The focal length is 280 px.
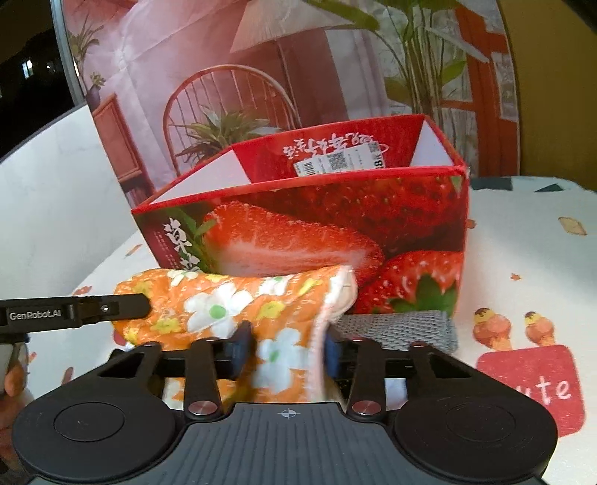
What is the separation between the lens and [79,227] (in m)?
0.972

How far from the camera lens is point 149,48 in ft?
1.755

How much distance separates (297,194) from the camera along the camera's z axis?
0.181 m

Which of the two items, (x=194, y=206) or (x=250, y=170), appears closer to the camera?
(x=194, y=206)

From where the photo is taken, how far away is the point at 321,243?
7.84 inches

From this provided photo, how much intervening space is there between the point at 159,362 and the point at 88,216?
4.098 feet

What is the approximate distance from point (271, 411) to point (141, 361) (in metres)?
0.048

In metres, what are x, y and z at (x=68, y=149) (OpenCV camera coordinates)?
(-0.933, -0.469, 0.844)

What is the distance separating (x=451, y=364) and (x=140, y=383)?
89 millimetres

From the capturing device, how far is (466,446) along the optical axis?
0.037m

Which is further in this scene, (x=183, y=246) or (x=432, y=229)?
(x=183, y=246)

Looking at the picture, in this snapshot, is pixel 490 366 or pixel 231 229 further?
pixel 231 229

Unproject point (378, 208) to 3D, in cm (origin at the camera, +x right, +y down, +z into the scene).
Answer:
(5.7, -3.2, 16.6)

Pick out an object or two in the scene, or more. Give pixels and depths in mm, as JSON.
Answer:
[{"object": "box", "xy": [317, 223], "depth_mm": 190}]

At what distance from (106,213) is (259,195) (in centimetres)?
115.2

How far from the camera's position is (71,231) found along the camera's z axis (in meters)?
0.950

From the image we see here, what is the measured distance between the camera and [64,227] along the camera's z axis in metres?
0.927

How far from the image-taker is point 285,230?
0.204 metres
